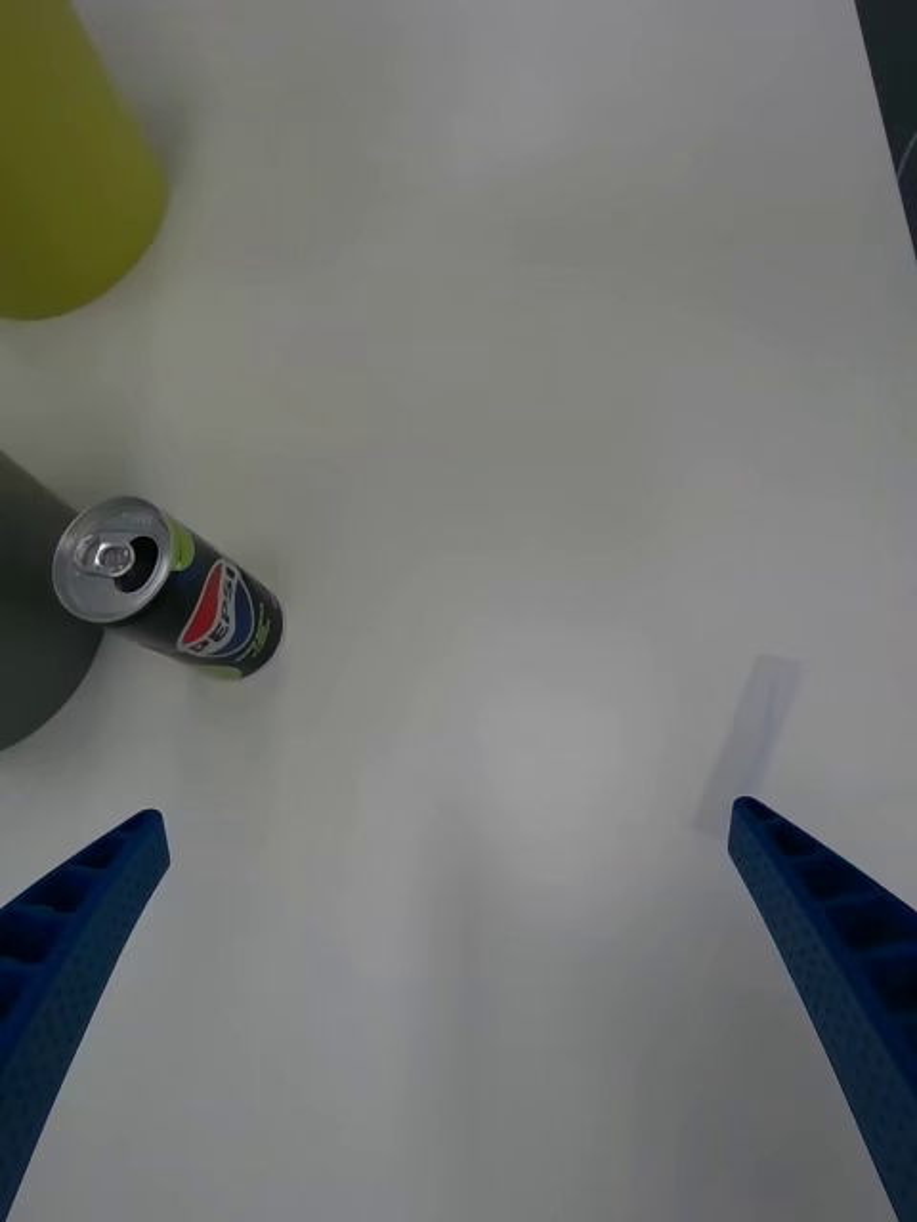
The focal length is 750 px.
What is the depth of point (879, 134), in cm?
38.5
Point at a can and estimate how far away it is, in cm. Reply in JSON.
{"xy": [128, 566], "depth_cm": 28.8}
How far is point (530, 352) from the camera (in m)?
0.392
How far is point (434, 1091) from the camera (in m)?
0.302
